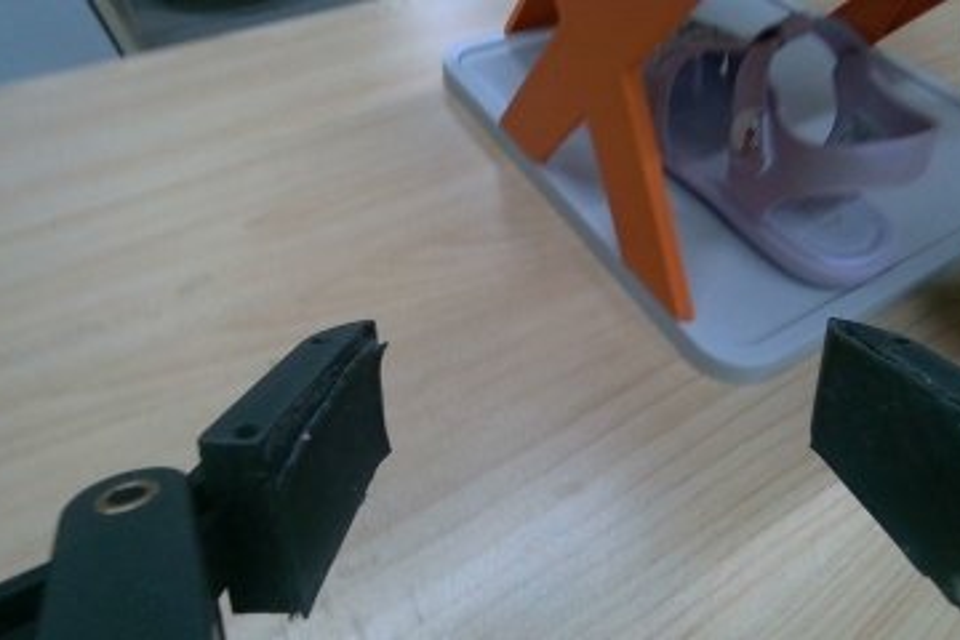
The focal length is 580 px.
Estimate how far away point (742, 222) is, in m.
0.242
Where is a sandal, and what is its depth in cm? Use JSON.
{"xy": [782, 182], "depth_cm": 22.0}
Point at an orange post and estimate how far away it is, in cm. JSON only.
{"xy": [580, 89], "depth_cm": 21.2}
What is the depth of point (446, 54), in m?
0.333
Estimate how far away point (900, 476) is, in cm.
8.0
